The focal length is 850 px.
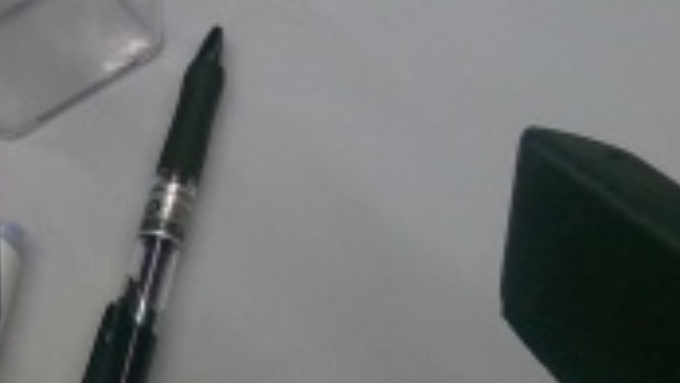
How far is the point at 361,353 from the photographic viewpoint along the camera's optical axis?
20.8cm

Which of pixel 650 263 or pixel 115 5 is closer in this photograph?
pixel 650 263

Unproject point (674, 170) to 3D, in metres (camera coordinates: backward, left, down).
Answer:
(-0.247, -0.086, -0.006)

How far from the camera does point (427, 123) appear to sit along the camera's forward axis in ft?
0.804

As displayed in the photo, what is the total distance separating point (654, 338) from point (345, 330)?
0.131m

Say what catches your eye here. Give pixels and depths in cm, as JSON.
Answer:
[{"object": "pen", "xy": [150, 291], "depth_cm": 19.9}]

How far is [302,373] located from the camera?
0.203m

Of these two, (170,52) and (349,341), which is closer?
(349,341)

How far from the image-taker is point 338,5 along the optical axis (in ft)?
0.867

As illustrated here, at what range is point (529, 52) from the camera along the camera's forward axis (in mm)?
263

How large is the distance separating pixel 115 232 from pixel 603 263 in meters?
0.150

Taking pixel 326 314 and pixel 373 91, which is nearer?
pixel 326 314

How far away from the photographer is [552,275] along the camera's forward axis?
9.3 centimetres

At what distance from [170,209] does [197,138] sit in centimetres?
2.3

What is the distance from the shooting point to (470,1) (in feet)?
0.890

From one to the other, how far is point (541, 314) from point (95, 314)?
0.438 feet

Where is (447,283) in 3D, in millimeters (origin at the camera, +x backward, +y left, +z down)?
(-220, -25, 22)

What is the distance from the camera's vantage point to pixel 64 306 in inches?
7.91
